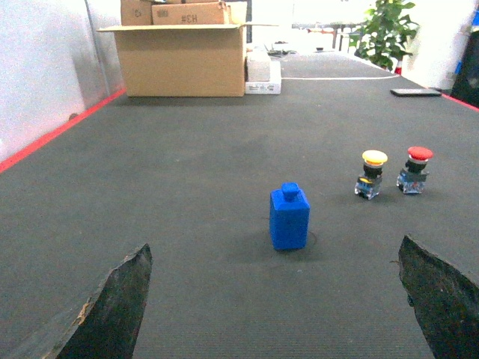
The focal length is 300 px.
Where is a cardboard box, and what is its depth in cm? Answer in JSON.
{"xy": [208, 13], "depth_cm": 103.2}
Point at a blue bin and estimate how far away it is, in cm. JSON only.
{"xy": [288, 203], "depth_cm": 39.3}
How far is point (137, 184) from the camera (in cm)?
59.6
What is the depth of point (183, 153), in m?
0.717
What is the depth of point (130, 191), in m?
0.573
